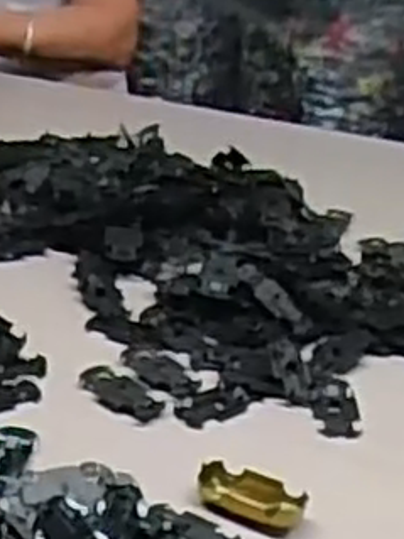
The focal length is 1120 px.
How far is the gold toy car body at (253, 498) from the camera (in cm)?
66.2
